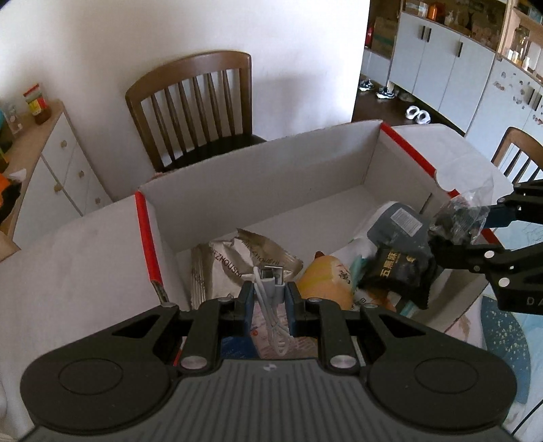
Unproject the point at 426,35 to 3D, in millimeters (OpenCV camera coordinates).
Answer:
(1338, -1631, 1377)

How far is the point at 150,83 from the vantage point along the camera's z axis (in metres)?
0.64

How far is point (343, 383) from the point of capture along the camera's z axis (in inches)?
2.00

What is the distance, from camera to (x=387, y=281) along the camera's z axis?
207 millimetres

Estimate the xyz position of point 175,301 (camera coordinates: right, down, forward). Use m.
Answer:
(-0.067, 0.054, 0.169)

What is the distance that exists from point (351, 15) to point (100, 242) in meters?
1.20

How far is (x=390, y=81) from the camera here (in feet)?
6.79

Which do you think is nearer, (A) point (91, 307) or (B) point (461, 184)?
(A) point (91, 307)

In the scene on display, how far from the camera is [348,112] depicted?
4.006ft

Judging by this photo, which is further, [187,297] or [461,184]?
[461,184]

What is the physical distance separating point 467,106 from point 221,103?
1934 mm

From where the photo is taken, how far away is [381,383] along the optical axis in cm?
4.8

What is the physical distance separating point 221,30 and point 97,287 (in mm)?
865

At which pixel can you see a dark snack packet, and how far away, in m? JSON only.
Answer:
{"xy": [396, 269], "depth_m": 0.207}

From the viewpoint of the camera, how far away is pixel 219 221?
275 millimetres

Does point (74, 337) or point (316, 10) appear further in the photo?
point (316, 10)

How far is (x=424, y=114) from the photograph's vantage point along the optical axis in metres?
1.85

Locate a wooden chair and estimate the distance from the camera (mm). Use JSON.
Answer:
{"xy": [200, 105], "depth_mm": 828}

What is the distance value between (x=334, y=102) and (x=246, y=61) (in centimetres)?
56.8

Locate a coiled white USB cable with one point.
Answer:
(271,305)
